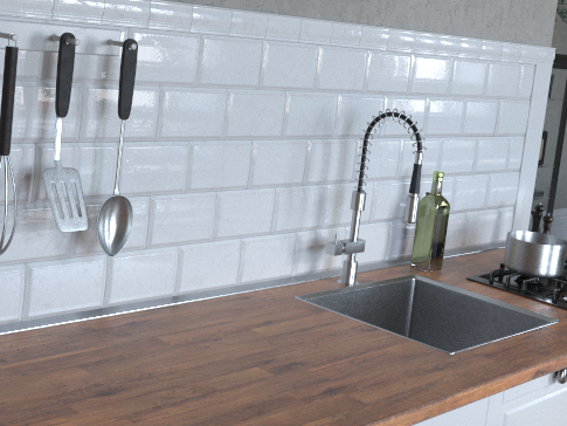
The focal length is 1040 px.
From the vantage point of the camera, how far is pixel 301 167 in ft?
8.55

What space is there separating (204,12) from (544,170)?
172 inches

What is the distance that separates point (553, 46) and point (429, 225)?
15.6ft

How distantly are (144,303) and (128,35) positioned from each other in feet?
1.93

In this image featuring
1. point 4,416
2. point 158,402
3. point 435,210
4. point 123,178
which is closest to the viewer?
point 4,416

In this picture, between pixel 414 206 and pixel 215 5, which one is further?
pixel 414 206

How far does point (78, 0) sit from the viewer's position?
2053 millimetres

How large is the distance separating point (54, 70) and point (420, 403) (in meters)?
0.94

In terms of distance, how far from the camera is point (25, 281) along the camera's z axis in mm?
2123

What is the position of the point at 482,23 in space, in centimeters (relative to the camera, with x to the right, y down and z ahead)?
(61, -58, 311)

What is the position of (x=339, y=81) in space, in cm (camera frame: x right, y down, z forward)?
(14, -34, 264)

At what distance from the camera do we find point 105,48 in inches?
83.2

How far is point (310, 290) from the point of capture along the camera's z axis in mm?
2584

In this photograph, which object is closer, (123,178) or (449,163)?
(123,178)

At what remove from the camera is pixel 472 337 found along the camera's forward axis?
8.90 ft

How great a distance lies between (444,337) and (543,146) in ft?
12.0

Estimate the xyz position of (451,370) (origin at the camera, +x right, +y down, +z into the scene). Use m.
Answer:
(0.34, 0.32, 2.10)

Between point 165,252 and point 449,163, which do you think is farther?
point 449,163

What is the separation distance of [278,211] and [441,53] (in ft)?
2.39

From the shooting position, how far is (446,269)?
2947 mm

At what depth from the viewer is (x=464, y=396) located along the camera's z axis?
1998 mm

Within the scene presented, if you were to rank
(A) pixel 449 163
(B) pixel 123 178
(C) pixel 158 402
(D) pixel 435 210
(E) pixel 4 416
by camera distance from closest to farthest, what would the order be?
1. (E) pixel 4 416
2. (C) pixel 158 402
3. (B) pixel 123 178
4. (D) pixel 435 210
5. (A) pixel 449 163

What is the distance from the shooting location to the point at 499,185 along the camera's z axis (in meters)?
3.30
